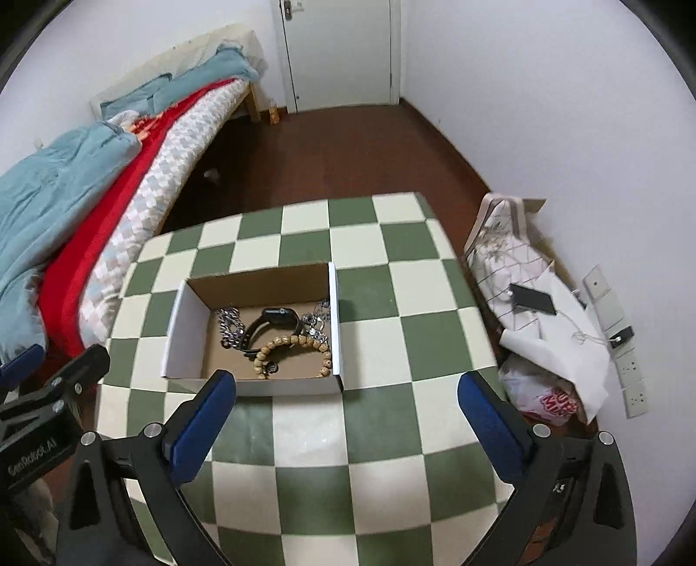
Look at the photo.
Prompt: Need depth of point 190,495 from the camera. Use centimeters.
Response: 20.3 cm

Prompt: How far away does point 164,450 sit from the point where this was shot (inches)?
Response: 2.3 in

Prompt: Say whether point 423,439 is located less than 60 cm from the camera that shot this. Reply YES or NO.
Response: YES

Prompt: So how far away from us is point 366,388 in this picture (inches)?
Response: 10.7 in

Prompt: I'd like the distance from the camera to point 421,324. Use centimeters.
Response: 30.7 cm

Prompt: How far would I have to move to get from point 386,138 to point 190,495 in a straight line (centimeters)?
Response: 178.6 cm

